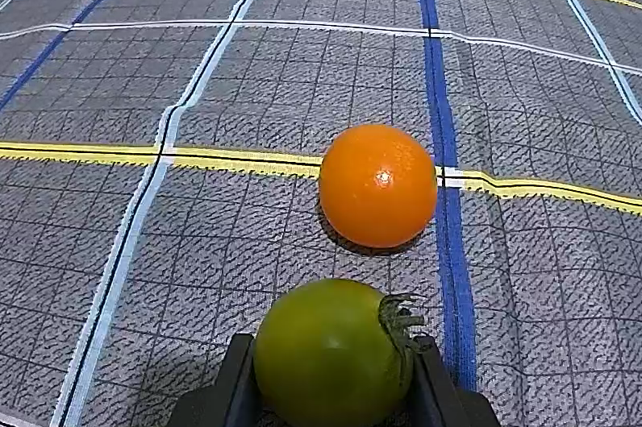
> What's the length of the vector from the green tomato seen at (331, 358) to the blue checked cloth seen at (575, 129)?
Approx. 15.6 centimetres
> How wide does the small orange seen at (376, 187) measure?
Approx. 3.4 centimetres
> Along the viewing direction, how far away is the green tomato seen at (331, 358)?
Approx. 9.6 centimetres
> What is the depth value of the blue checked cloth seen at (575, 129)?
Approx. 19.0 centimetres
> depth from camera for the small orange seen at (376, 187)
Approx. 13.2 centimetres
